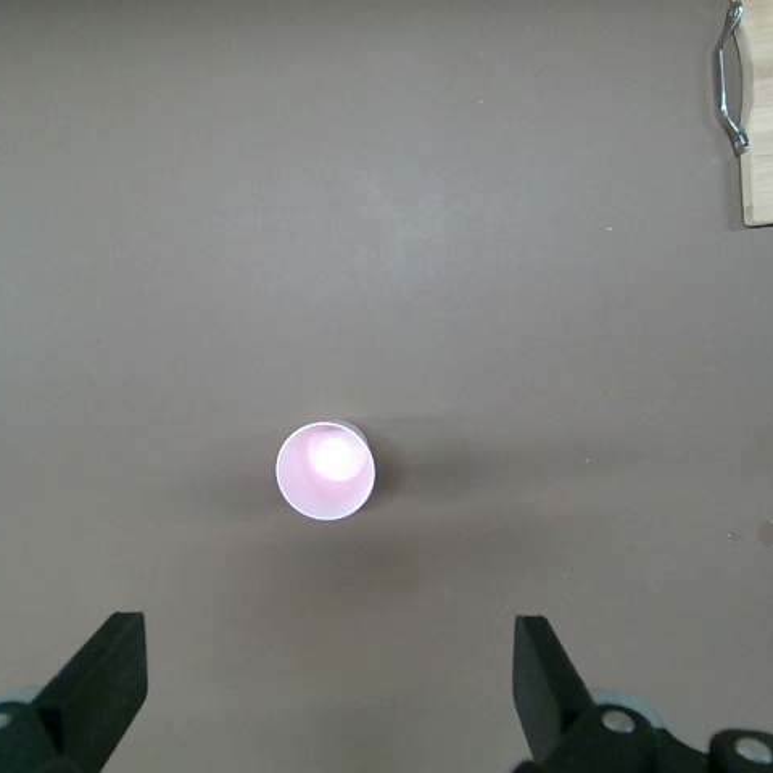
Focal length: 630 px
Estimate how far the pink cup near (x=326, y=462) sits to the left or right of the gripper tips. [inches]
1.2 in left
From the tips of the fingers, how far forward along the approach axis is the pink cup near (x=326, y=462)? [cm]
Roughly 39.2 cm
